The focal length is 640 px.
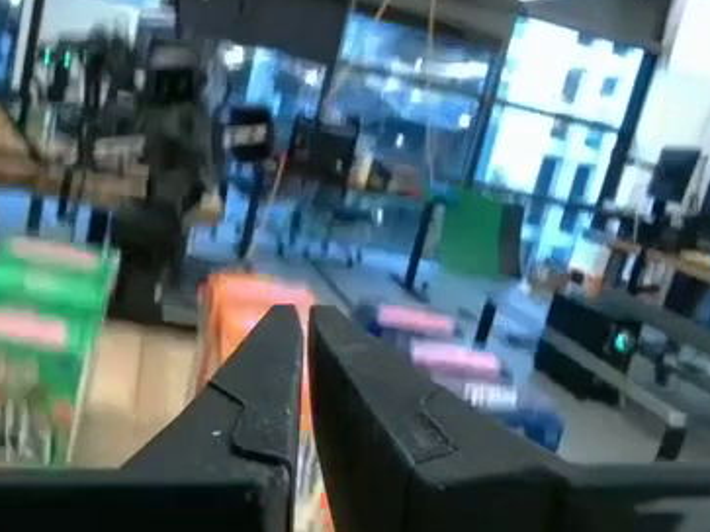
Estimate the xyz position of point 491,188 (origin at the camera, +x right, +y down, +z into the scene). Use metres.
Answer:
(0.913, -0.536, 4.524)

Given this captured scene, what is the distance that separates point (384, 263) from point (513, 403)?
4.033 metres

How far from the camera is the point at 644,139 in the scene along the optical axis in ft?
14.982

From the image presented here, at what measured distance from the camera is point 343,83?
12.904 feet

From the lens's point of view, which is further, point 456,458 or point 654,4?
point 654,4

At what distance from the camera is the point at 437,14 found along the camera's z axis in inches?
159.14

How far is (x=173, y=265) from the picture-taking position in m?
0.739

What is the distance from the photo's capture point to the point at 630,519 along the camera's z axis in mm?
38

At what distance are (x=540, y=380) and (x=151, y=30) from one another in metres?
3.328

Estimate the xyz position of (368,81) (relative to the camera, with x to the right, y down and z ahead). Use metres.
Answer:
(0.075, -1.163, 3.997)

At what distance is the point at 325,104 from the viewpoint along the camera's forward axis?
392.9cm

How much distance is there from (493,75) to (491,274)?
1.363 metres

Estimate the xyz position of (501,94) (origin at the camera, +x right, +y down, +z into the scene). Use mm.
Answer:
(955, -1145, 4370)

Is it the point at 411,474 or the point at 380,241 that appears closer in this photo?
the point at 411,474

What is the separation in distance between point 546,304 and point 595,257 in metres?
0.468

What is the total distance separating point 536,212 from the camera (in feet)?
15.361

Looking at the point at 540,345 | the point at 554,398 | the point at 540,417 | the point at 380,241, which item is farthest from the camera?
the point at 380,241

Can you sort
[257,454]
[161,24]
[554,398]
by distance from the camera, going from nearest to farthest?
[257,454], [161,24], [554,398]

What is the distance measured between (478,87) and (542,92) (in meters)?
0.491

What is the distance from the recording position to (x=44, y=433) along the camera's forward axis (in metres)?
0.291

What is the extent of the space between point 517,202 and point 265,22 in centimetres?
214.6

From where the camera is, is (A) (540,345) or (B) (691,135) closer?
(A) (540,345)

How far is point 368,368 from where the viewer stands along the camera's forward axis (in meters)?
0.082
